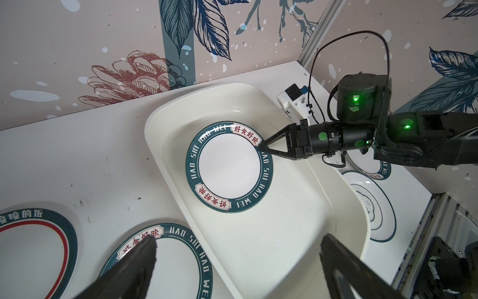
To point straight at the teal-banded plate @ (181, 278), the robot's hand shifts in its camera picture down.
Seen from the wrist camera, the teal-banded plate @ (181, 278) is offset from the fingertips by 9.7 cm to the left.
The axial distance from the jaws to the HAO SHI HAO WEI plate @ (229, 170) is 23.9 cm.
To line the gripper up with the HAO SHI HAO WEI plate @ (229, 170), it needs to move 1.3 cm to the left.
